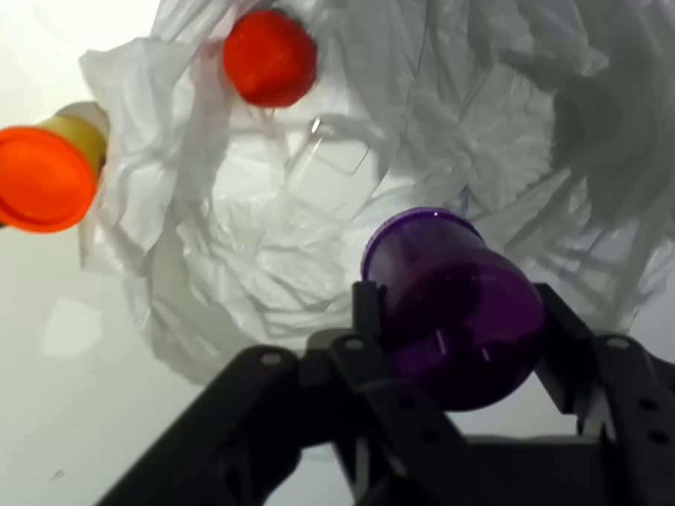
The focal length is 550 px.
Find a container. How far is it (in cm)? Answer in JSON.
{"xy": [35, 164], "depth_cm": 24.8}
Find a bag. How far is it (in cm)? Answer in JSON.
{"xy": [534, 94], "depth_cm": 30.5}
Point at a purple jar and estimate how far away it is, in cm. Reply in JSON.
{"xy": [461, 337], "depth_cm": 13.9}
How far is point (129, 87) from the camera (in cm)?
22.9
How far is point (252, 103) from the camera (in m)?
0.254
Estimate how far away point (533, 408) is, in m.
0.432
